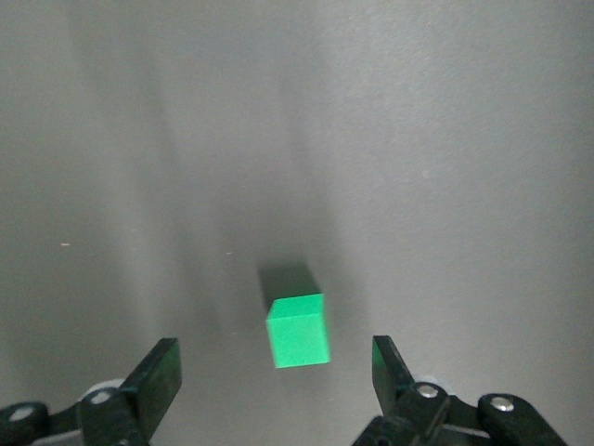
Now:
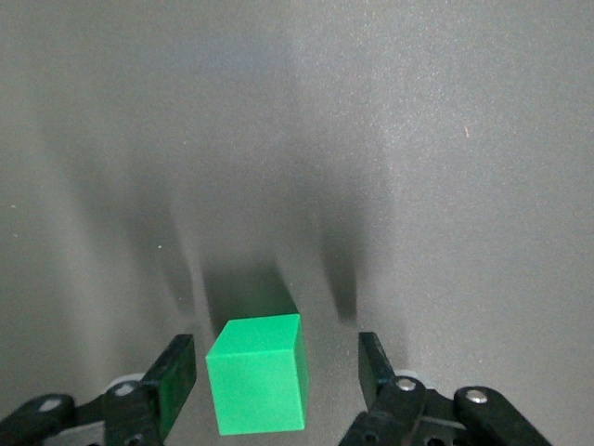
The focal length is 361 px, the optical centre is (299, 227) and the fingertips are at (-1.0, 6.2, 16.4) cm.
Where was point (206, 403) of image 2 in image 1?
[259, 354]
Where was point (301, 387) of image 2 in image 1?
[326, 337]
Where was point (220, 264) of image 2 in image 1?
[268, 262]
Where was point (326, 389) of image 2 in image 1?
[341, 342]
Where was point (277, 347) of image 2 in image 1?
[309, 313]
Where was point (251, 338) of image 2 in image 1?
[292, 308]
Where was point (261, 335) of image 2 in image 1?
[298, 307]
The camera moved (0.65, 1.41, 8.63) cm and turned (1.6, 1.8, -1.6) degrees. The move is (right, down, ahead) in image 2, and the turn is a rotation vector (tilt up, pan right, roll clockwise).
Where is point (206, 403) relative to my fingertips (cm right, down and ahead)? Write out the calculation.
In image 1: (259, 354)
Lens distortion: small
With the camera's turn undone = (259, 354) rotated by (-1.6, -1.8, 1.6) degrees = (243, 365)
Shift in y = 365 - 403 = -38 px
Pixels from centre = 365 - 227 = 138 px
Depth = (focal length · move down - pixels from centre · move ahead) / shift = (361 · 1.41 - 138 · 8.63) / (-38) = (509.01 - 1190.94) / (-38) = -681.93 / (-38) = 17.9 cm
Right of the camera = (x - centre x) · depth / focal length = (206 - 299) · 17.9 / 361 = -4.6 cm
Down from the camera = (y - centre y) · depth / focal length = (403 - 227) · 17.9 / 361 = 8.7 cm
Offset = (right, down, depth) - fingertips = (-4.6, 8.7, 17.9) - (-1.0, 6.2, 16.4) = (-3.6, 2.5, 1.5) cm
Would closing now pinch that exact spot? no
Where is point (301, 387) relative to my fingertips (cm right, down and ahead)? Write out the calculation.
In image 1: (326, 337)
Lens distortion: small
With the camera's turn undone = (326, 337) rotated by (-1.6, -1.8, 1.6) degrees = (312, 348)
Shift in y = 348 - 387 = -39 px
Pixels from centre = 348 - 227 = 121 px
Depth = (focal length · move down - pixels from centre · move ahead) / shift = (361 · 1.41 - 121 · 8.63) / (-39) = (509.01 - 1044.23) / (-39) = -535.22 / (-39) = 13.7 cm
Right of the camera = (x - centre x) · depth / focal length = (301 - 299) · 13.7 / 361 = 0.1 cm
Down from the camera = (y - centre y) · depth / focal length = (387 - 227) · 13.7 / 361 = 6.1 cm
Offset = (right, down, depth) - fingertips = (0.1, 6.1, 13.7) - (-1.0, 6.2, 16.4) = (1.1, -0.1, -2.7) cm
Would closing now pinch that exact spot? maybe
